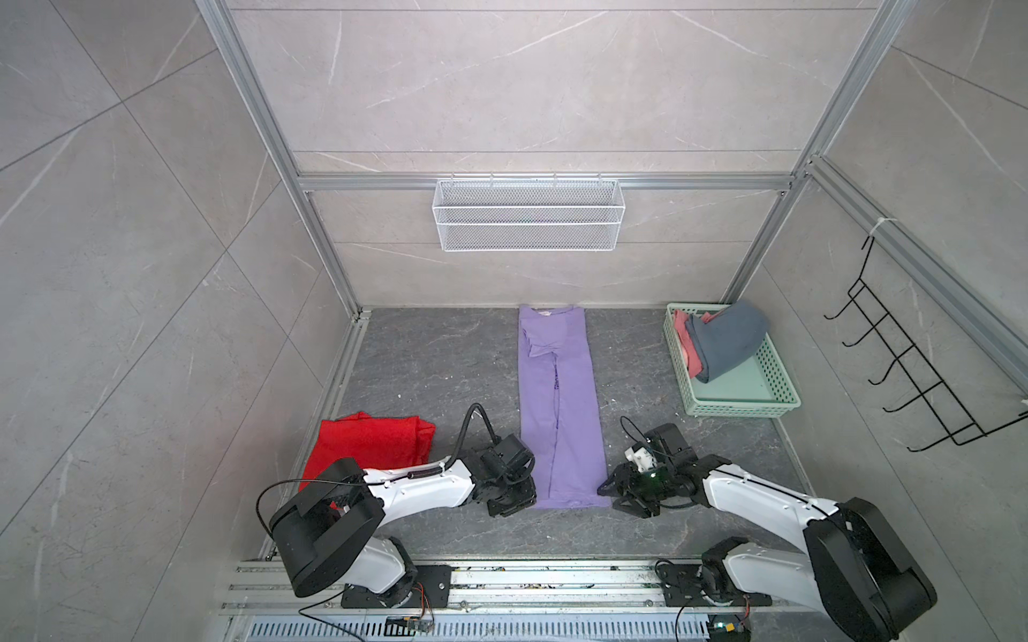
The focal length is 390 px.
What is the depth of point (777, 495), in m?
0.52
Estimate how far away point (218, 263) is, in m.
0.72
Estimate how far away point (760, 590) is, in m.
0.59
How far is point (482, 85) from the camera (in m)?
0.79
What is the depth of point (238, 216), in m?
0.78
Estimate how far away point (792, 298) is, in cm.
99.6
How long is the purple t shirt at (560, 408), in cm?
59.2
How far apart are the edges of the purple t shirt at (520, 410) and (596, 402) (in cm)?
19.7
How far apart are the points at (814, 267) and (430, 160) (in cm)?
93.4
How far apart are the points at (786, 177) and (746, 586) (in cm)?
88.4
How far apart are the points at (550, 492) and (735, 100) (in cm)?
92.1
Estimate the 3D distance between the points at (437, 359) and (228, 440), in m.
0.50
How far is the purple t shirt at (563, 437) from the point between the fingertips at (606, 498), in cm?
16.7
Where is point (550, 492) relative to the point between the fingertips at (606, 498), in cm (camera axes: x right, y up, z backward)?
-12.0, 0.8, -1.3
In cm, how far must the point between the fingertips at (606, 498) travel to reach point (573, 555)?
13.3
